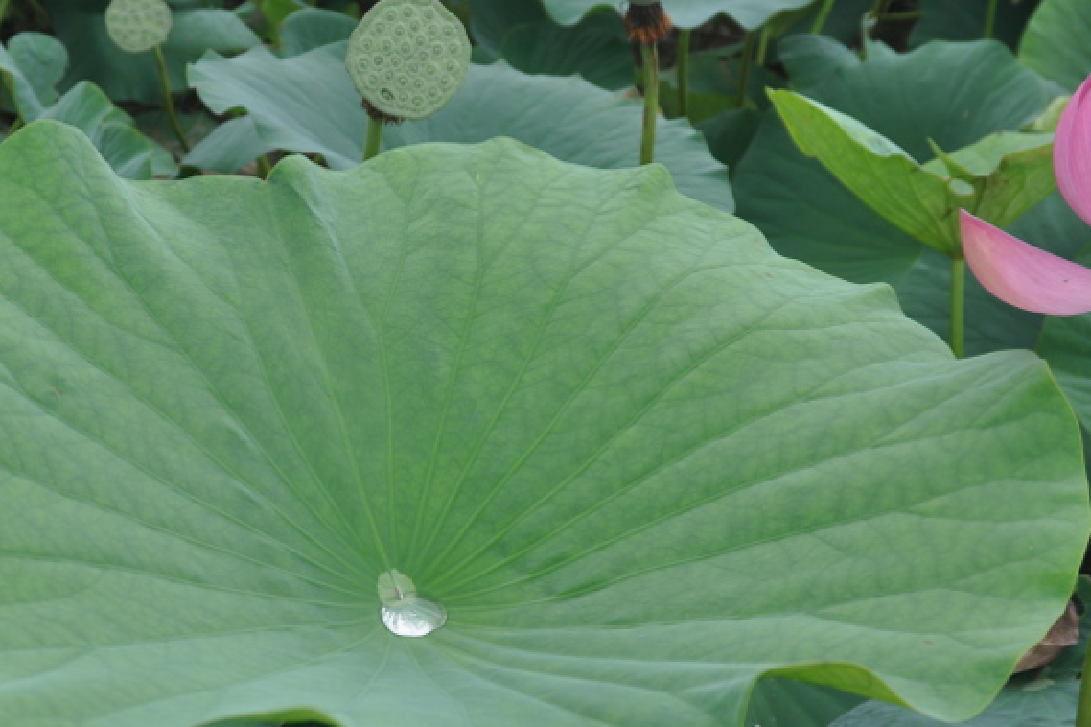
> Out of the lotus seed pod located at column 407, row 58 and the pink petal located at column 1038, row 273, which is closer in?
the pink petal
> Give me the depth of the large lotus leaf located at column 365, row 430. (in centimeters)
~108.9 centimeters
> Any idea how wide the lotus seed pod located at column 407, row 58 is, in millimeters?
~76 millimeters
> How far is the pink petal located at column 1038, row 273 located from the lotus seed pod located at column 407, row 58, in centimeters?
~40.8 centimeters
